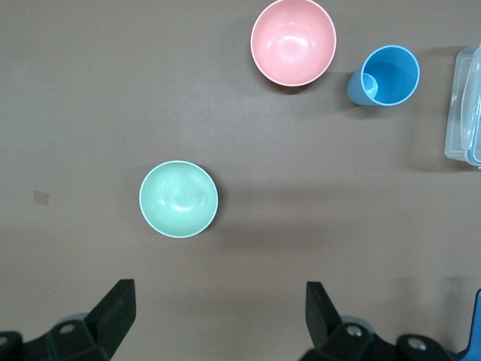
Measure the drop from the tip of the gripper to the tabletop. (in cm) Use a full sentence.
To bring its tips level with the tabletop, the hand must descend 38.4 cm.
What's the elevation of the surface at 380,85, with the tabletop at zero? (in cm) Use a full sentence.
Measured up from the tabletop, the surface at 380,85 is at 1.6 cm.
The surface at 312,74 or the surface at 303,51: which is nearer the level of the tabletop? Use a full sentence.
The one that's lower is the surface at 303,51.
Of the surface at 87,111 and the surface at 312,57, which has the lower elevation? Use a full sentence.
The one that's lower is the surface at 87,111.
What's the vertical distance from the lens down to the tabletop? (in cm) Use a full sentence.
The lens's height over the tabletop is 53.7 cm.
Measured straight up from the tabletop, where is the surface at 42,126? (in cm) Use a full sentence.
Measured up from the tabletop, the surface at 42,126 is at 0.0 cm.
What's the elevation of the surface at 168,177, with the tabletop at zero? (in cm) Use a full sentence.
Relative to the tabletop, the height of the surface at 168,177 is 1.9 cm.
